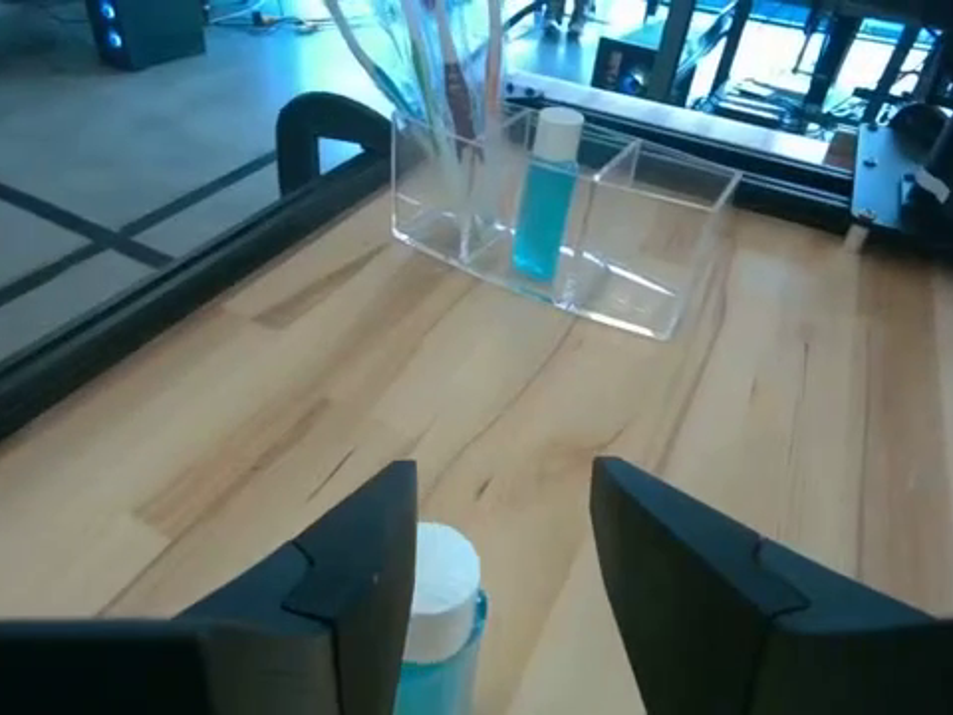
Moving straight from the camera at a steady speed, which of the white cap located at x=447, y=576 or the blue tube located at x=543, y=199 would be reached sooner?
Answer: The white cap
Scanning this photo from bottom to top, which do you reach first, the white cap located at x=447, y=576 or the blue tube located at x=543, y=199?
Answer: The white cap
